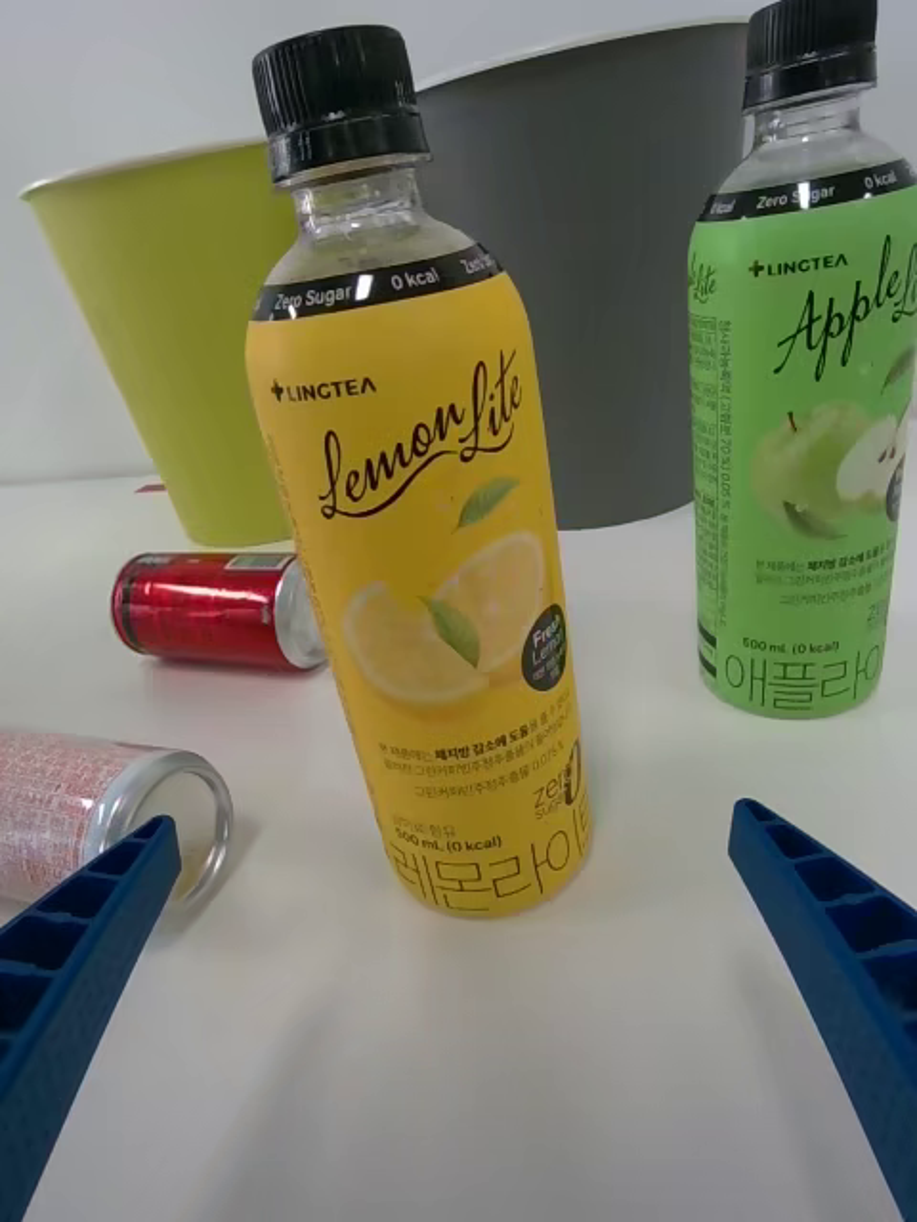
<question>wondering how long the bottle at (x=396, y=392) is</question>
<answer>around 20.3 cm</answer>
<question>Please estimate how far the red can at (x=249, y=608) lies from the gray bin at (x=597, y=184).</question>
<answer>around 24.9 cm</answer>
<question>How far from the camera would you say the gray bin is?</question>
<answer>around 34.0 cm</answer>
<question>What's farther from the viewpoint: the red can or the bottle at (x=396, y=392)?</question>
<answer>the red can</answer>
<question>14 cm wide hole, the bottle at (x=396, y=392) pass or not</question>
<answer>yes</answer>
